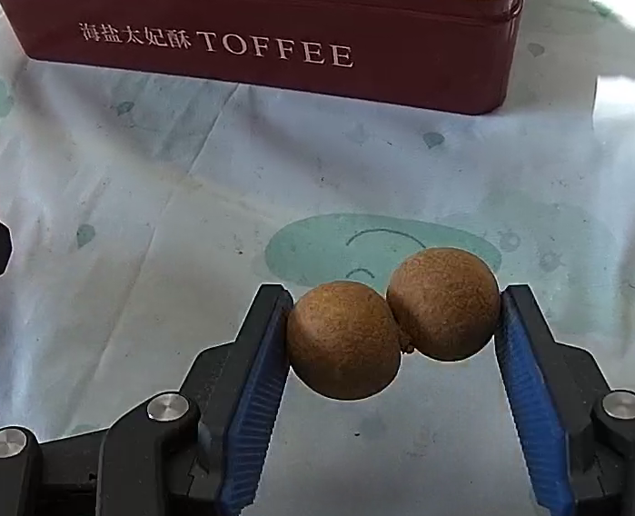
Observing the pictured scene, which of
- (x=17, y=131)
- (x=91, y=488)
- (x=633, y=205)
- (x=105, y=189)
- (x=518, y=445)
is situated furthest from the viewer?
(x=17, y=131)

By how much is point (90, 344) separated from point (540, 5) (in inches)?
9.04

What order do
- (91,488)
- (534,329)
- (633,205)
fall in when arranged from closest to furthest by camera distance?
(91,488) → (534,329) → (633,205)

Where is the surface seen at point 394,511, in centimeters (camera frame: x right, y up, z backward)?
(1.8, -6.7, -13.6)

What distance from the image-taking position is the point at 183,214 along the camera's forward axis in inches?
7.35

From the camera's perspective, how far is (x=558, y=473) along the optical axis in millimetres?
70

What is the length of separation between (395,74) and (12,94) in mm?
180

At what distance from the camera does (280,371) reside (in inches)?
4.32

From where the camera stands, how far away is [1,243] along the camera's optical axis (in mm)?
156

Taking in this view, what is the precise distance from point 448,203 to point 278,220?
0.182 feet

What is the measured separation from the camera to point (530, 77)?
0.654ft

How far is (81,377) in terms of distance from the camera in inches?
6.40

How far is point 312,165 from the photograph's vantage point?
0.625ft

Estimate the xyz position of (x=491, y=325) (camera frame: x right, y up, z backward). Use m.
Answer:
(0.035, -0.015, -0.111)

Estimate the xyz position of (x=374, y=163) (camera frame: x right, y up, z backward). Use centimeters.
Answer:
(1.9, 3.2, -18.8)

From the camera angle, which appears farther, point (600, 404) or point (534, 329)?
point (534, 329)

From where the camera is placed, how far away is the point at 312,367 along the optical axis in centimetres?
10.9

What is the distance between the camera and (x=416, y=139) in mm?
191

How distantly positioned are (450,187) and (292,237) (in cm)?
5.4

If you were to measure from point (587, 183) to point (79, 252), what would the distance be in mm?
177

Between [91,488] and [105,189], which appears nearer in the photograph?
[91,488]

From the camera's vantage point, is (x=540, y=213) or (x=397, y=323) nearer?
(x=397, y=323)

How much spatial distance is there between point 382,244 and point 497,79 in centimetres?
7.2
